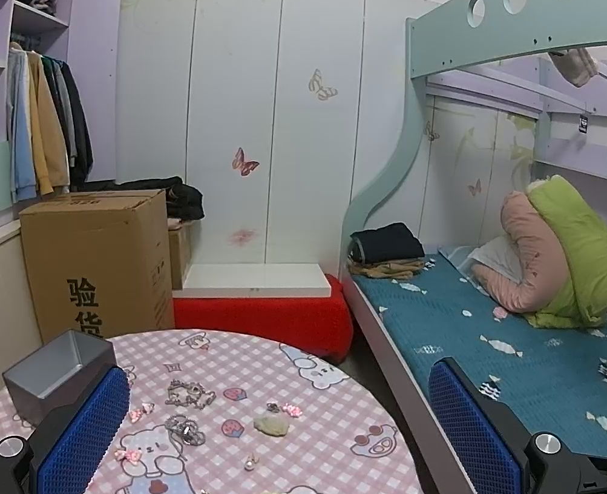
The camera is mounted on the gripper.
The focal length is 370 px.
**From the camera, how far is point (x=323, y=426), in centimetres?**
42.4

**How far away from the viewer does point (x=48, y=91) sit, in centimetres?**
107.6

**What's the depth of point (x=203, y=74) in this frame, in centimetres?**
155.0

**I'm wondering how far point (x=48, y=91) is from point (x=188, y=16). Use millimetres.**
744

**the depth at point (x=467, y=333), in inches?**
47.8

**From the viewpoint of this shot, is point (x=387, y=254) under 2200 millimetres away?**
Yep

